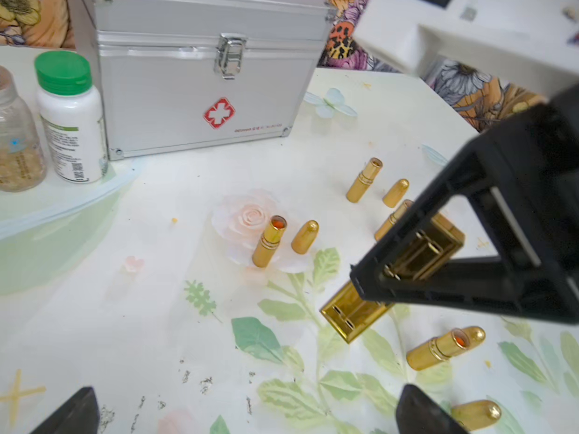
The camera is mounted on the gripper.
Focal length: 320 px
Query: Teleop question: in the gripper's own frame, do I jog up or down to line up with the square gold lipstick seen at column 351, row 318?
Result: down
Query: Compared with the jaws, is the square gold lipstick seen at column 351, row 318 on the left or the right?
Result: right
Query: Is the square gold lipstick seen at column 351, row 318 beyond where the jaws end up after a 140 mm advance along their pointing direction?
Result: no
